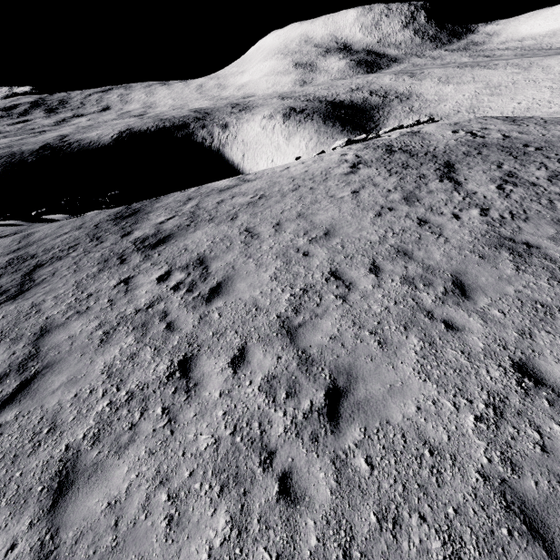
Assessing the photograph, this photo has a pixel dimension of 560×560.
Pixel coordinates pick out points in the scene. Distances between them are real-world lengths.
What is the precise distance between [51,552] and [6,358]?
4.49 m

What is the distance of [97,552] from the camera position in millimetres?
3420

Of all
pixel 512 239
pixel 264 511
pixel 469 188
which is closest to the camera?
pixel 264 511

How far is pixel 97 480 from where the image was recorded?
406 centimetres

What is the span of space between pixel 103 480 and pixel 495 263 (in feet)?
28.9

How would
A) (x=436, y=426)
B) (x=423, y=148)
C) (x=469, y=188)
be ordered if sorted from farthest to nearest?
(x=423, y=148) > (x=469, y=188) > (x=436, y=426)

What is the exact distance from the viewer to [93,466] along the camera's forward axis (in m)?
4.21

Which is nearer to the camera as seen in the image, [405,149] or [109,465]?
[109,465]

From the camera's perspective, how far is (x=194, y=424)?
4563mm

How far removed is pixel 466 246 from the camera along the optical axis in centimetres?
778

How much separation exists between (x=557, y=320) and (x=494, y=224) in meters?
4.17

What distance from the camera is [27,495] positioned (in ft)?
13.2

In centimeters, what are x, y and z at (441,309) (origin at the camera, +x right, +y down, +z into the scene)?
(335, 60, 598)

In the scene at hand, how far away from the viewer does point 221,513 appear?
3.57 meters

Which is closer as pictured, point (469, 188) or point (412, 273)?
point (412, 273)

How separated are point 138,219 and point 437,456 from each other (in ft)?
42.3

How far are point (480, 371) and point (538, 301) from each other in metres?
2.49

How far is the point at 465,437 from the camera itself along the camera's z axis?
394cm

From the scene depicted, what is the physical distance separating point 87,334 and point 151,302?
1.48m

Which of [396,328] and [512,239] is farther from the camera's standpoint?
[512,239]

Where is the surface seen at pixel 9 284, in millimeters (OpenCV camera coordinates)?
(-8240, 131, 8945)

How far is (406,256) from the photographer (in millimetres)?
7721

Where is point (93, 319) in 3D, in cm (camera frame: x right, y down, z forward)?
(-446, 95, 702)
